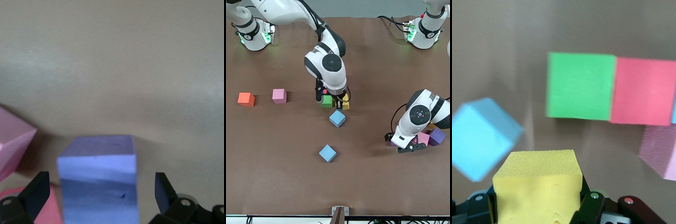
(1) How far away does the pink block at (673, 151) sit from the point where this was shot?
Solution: 18.8 centimetres
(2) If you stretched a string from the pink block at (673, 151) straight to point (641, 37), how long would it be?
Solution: 13.8 centimetres
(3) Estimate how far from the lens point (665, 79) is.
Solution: 17.4 centimetres
